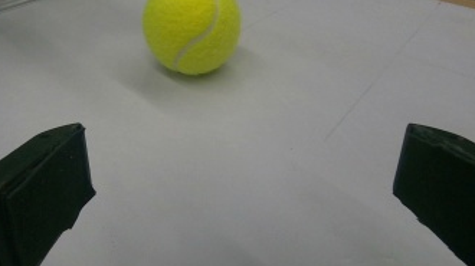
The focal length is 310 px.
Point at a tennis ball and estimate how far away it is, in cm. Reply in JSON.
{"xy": [192, 20], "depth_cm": 18.5}
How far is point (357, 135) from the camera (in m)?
0.184
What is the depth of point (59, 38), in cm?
26.5
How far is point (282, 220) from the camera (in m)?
0.143
